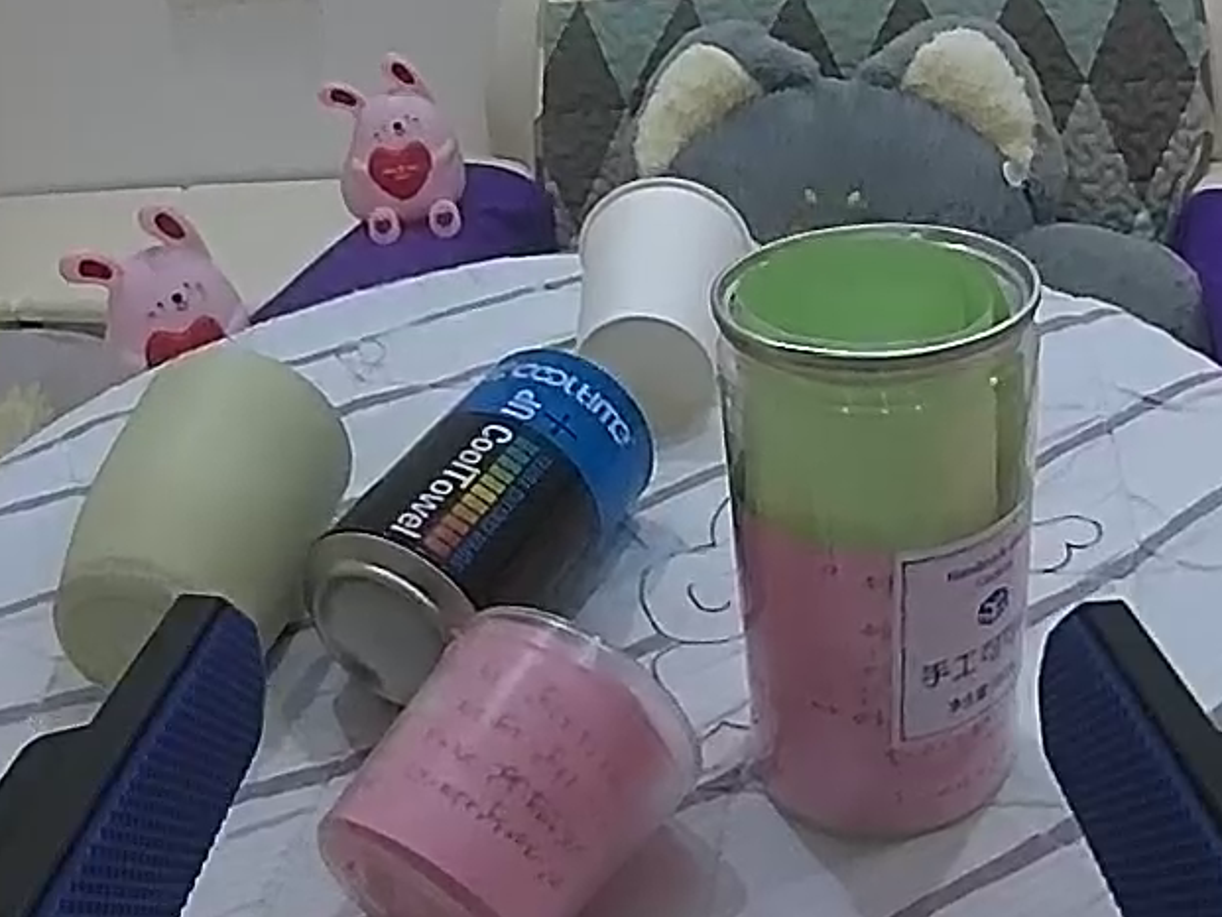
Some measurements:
If the two objects were actually the same size, which would look bigger in the image, the pink cup @ (542,752) or the white paper cup @ (662,237)? Format: JSON
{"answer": "the pink cup"}
If the robot must leave behind whichever item appears nearer the bottom of the photo, which of the white paper cup @ (662,237) or the blue-black can @ (508,502) does it take? Format: JSON
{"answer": "the white paper cup"}
